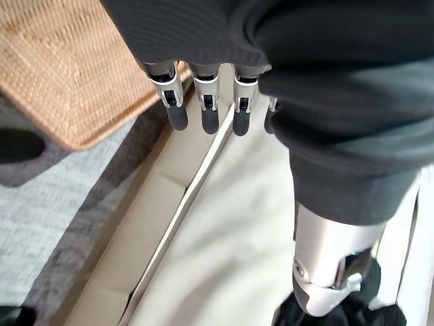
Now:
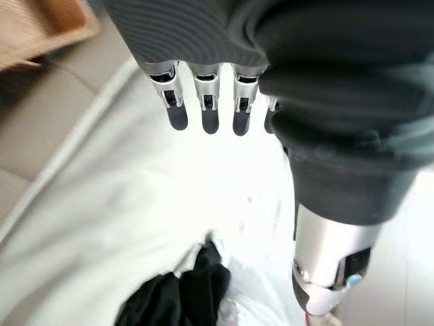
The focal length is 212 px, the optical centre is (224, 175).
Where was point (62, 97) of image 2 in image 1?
hidden
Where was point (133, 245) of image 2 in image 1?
[279, 249]
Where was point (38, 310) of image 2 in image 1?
[206, 304]
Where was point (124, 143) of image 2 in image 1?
[259, 145]
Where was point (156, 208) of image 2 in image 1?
hidden
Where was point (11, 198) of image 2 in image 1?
[172, 201]
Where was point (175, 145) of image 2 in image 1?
hidden
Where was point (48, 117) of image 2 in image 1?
[192, 129]
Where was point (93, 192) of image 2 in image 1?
[237, 195]
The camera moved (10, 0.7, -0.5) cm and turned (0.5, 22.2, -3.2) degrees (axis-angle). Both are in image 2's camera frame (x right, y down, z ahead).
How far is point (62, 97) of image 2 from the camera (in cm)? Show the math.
In image 1: hidden, so can't triangulate
Depth by eye: about 40.6 cm
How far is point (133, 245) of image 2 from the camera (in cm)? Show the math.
In image 1: (279, 249)
Lens distortion: small
Corrected for the turn = (279, 249) rotated by (-0.5, -22.2, 3.2) degrees = (191, 250)
Parallax in x = 191 - 133 = 58 px
Pixels from centre = 191 - 224 = -33 px
Depth = (focal length * move right - pixels from centre * move ahead) / parallax = (212 * 10 - (-33) * (-0.5)) / 58 = (2120 - 16.5) / 58 = 2103.5 / 58 = 36.3 cm
